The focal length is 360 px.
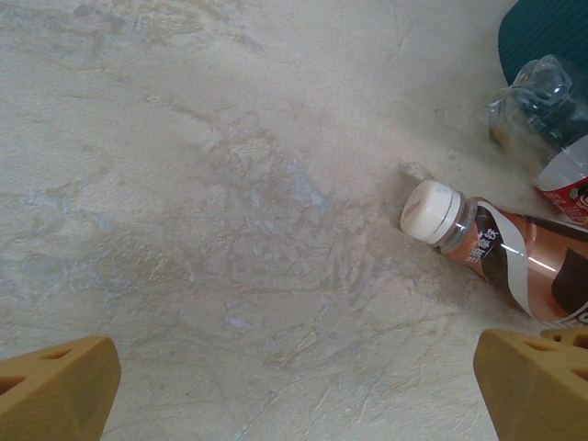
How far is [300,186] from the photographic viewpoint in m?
0.20

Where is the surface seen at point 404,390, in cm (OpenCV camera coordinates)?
(5.6, 8.5, 17.5)

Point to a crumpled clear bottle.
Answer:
(537, 96)

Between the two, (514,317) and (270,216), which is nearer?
(270,216)

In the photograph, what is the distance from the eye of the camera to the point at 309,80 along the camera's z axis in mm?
222

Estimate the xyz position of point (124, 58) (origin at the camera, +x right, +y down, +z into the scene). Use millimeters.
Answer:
(-88, -84, 188)

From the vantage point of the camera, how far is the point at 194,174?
17.8cm

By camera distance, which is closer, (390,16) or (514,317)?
(514,317)

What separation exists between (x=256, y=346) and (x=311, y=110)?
0.14 meters

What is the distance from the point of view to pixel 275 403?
15.5 centimetres

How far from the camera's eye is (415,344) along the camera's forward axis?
0.18 m

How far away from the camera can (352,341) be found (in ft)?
0.57

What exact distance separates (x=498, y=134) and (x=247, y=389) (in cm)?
22.9

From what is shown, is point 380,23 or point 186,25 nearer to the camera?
point 186,25

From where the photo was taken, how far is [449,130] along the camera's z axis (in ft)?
0.81

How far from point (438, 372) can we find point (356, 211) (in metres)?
0.09

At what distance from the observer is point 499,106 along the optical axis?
9.19 inches

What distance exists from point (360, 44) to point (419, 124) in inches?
2.73
